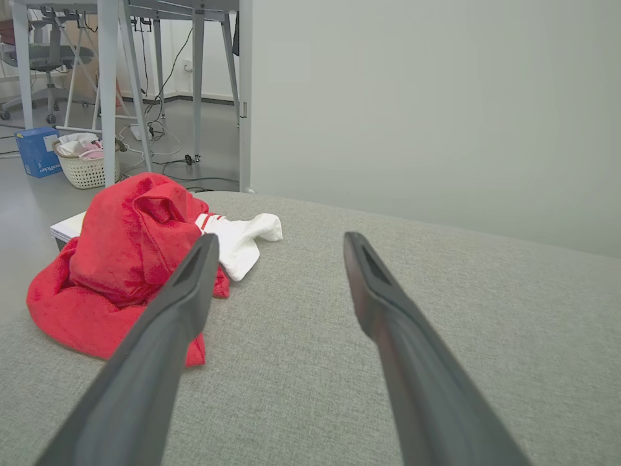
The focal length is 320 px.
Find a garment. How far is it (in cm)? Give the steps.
Position in the image: (94, 288)
Endpoints: (55, 340), (173, 181)
Size in pixels = sqrt((173 - 55)^2 + (340 - 181)^2) = 198 px
True size ≈ 16.0 cm
Distance from the camera = focal length * true size / size in pixels = 320 * 16.0 / 198 = 25.9 cm
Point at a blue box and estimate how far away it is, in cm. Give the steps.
Position in the image: (33, 140)
Endpoints: (35, 128), (44, 176)
Size in pixels = sqrt((44 - 35)^2 + (176 - 128)^2) = 49 px
True size ≈ 21.5 cm
Distance from the camera = focal length * true size / size in pixels = 320 * 21.5 / 49 = 140.4 cm
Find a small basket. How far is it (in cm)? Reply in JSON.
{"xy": [83, 170], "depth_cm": 128.4}
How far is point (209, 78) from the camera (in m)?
2.950
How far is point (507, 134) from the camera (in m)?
0.556
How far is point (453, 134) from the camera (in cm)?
58.9
